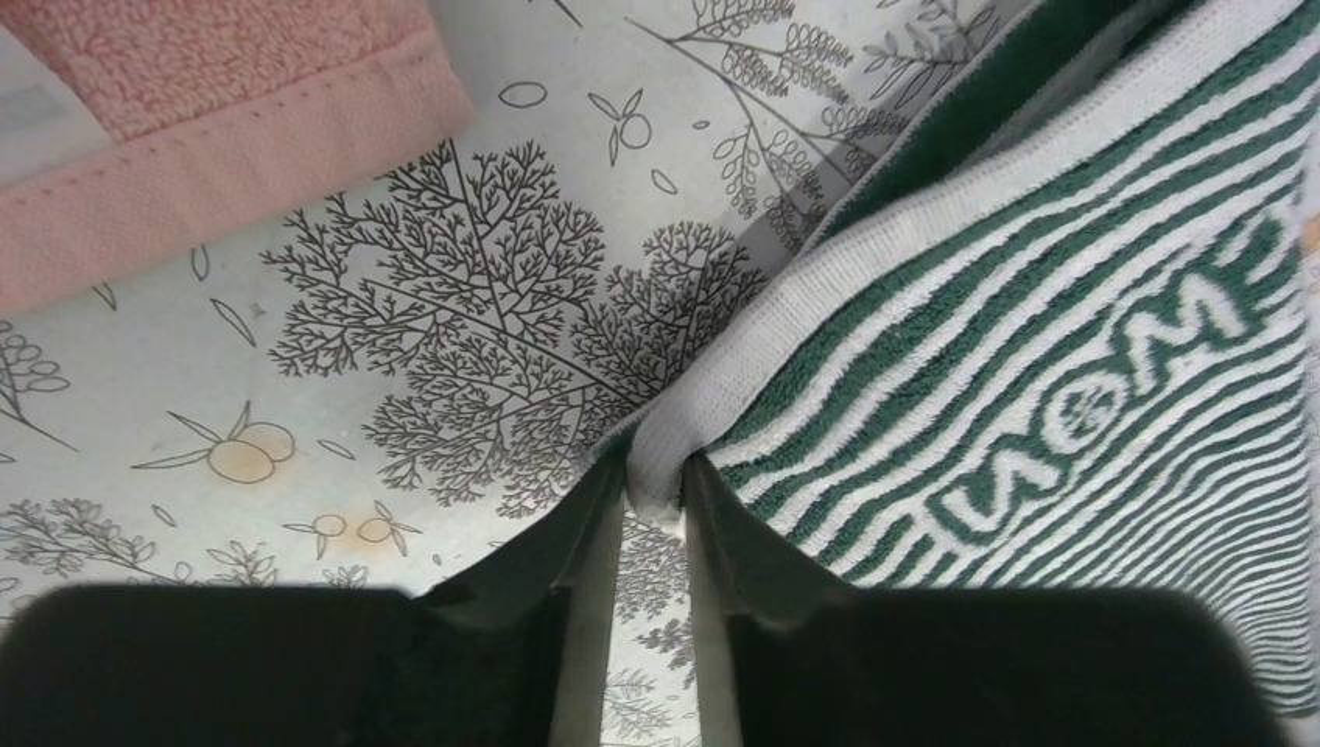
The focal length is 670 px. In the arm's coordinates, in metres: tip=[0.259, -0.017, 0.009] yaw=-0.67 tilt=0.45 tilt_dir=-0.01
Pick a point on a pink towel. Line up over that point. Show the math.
Pink towel: at (263, 100)
Going straight down, the gripper lands at: (651, 467)
Error right in the picture ≈ -0.054 m
Error up in the picture ≈ 0.081 m
Picture right, in the arm's axes = (cos(yaw), sin(yaw)) = (cos(-0.67), sin(-0.67)) = (0.784, -0.621)
Picture up, in the arm's axes = (-sin(yaw), cos(yaw)) = (0.621, 0.784)
Move = error right × picture right + error up × picture up = -0.054 × (0.784, -0.621) + 0.081 × (0.621, 0.784) = (0.008, 0.097) m
New position = tip + move = (0.259, -0.017) + (0.008, 0.097) = (0.267, 0.080) m
Length of the move = √(0.008² + 0.097²) = 0.097 m
Lined up already (within 0.02 m)? 0.097 ≥ 0.02, so no
